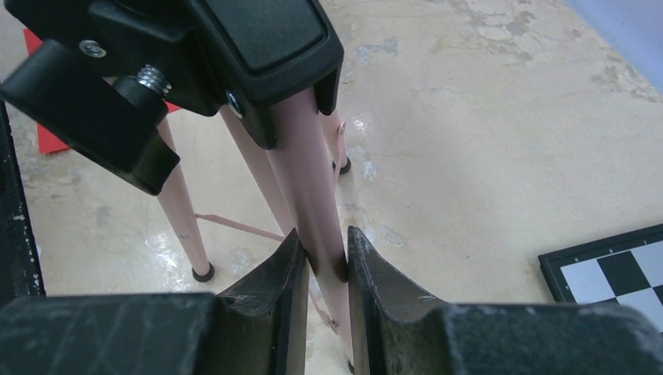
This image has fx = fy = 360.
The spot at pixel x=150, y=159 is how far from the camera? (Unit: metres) The camera is separated from the spot at pixel x=150, y=159 by 0.103 m.
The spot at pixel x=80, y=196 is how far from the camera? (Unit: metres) The camera is separated from the spot at pixel x=80, y=196 by 0.383 m.
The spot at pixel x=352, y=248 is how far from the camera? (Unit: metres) The camera is separated from the spot at pixel x=352, y=248 by 0.117 m.
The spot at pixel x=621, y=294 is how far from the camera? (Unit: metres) The camera is separated from the spot at pixel x=621, y=294 by 0.315 m.
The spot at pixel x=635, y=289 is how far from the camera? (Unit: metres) The camera is separated from the spot at pixel x=635, y=289 by 0.317 m.
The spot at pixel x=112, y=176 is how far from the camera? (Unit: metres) The camera is separated from the spot at pixel x=112, y=176 by 0.392 m.
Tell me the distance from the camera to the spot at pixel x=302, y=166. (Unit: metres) The picture puts the spot at pixel x=302, y=166 at a depth of 0.089 m.
